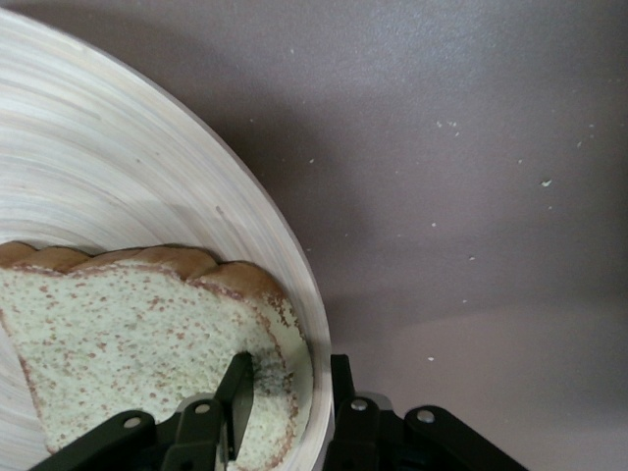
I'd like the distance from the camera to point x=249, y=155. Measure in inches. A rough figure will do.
7 inches
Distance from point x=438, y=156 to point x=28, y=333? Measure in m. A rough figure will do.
0.20 meters
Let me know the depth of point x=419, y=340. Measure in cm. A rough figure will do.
21 centimeters
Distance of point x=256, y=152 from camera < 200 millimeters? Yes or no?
yes
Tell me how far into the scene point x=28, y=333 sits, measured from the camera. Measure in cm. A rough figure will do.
17 centimeters
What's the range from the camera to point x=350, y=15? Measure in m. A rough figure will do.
0.15 meters
